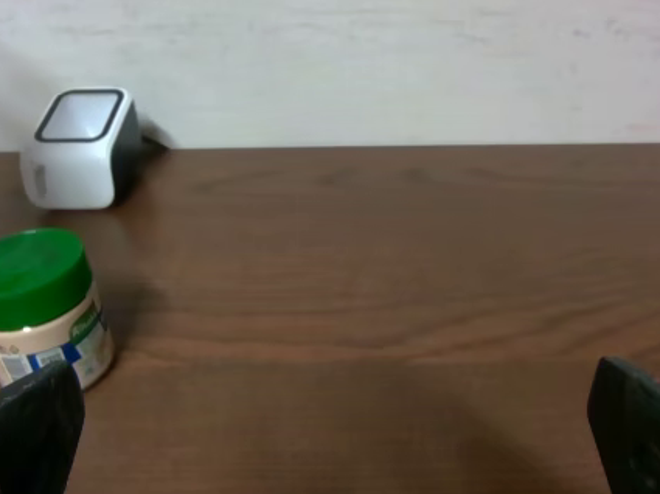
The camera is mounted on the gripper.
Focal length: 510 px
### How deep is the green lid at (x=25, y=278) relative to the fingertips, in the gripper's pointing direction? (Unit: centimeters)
15.0

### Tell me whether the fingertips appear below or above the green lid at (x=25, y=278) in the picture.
below

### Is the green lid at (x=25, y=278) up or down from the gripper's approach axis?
down

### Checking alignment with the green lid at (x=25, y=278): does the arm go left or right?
left

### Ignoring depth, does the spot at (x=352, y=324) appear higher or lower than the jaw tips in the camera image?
higher

